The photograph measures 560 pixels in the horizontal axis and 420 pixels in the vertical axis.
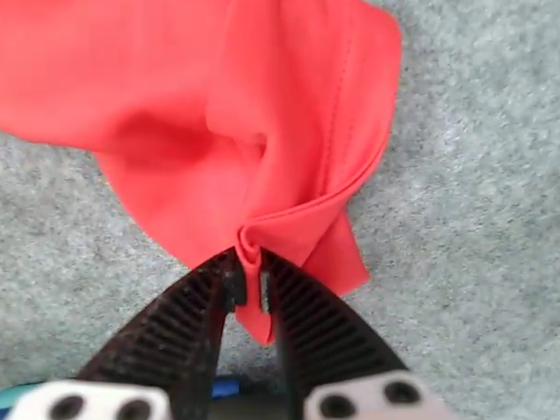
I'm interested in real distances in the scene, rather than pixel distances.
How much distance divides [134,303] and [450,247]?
0.14 m

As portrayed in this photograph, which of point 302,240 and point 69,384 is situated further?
point 302,240

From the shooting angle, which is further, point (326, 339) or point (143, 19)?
point (143, 19)

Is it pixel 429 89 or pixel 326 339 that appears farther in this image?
pixel 429 89

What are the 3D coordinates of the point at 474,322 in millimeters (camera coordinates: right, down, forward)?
(86, 50, 187)

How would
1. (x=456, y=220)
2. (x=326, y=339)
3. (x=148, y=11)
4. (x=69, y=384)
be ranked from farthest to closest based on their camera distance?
(x=456, y=220)
(x=148, y=11)
(x=326, y=339)
(x=69, y=384)

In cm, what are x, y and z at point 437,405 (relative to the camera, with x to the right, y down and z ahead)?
(2.7, 3.3, 7.2)

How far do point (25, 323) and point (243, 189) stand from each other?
0.14 m

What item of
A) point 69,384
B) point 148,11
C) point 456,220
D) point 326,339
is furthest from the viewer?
point 456,220

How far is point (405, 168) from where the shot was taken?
15.4cm

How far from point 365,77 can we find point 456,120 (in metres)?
0.04

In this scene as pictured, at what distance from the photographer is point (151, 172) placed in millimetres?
148

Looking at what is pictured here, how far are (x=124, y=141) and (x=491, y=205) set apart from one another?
0.442 ft

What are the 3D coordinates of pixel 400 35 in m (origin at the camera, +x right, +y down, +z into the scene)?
(0.037, -0.054, 0.129)

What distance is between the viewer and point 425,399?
0.240ft

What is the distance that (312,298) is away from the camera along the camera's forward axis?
4.09 inches

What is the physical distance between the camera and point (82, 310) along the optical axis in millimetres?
196

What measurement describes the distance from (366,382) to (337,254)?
0.259 feet

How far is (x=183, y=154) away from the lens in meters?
0.15

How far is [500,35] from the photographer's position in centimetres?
13.1

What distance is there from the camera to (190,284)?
0.11 meters

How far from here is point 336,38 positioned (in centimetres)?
12.5

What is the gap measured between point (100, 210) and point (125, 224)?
11 mm
